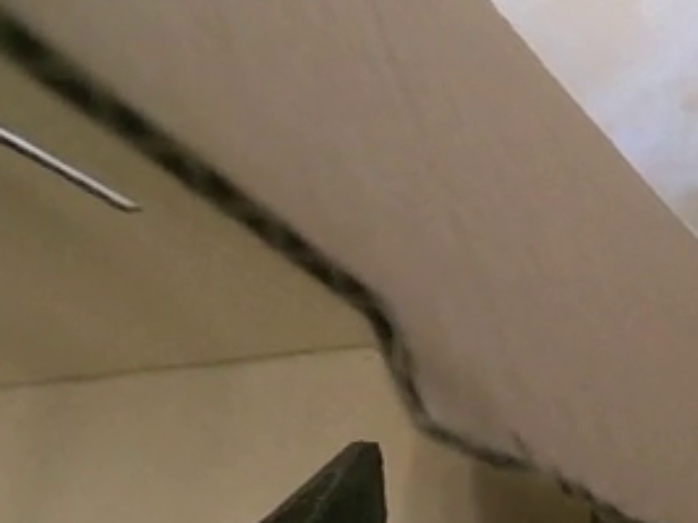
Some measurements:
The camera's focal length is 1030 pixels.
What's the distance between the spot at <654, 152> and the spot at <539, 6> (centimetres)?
4.3
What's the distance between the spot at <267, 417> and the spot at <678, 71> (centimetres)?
10.2
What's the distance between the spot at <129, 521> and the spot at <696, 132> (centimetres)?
13.8
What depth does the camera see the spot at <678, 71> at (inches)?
6.9
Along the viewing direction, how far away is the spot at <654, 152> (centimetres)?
17.2
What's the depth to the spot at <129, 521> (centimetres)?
21.9
